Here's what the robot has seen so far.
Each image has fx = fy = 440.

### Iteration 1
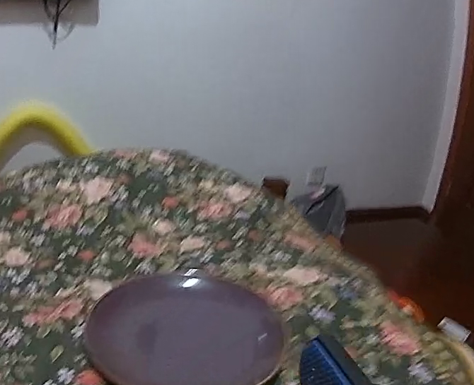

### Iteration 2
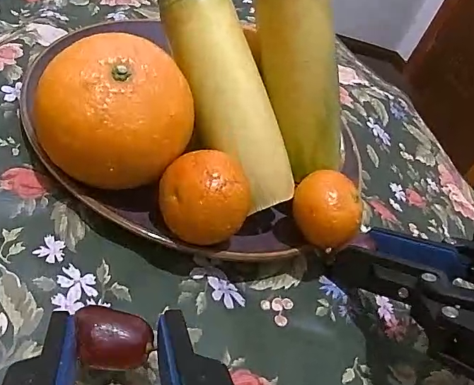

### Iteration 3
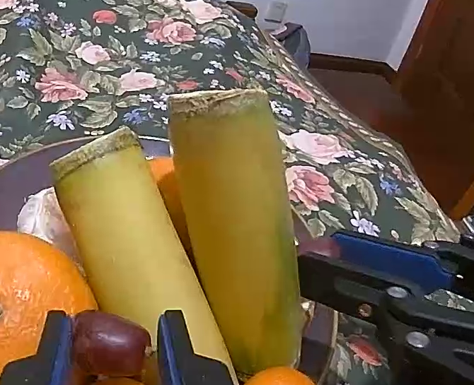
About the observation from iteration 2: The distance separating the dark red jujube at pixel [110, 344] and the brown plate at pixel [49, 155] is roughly 8.4 centimetres.
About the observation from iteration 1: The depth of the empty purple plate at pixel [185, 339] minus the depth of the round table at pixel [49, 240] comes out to -19.5 centimetres.
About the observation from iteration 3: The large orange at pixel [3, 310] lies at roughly 11.0 centimetres from the camera.
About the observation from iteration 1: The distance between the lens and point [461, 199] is 219.1 centimetres.
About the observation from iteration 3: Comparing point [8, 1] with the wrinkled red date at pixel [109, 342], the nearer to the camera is the wrinkled red date at pixel [109, 342].
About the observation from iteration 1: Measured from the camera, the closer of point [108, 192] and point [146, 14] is point [108, 192].
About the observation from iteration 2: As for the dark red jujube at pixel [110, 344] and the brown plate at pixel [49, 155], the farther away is the brown plate.
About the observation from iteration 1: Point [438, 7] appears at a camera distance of 201.5 centimetres.
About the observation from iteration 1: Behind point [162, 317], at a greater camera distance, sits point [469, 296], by 137.0 centimetres.
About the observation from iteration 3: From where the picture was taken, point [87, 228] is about 13.8 centimetres away.
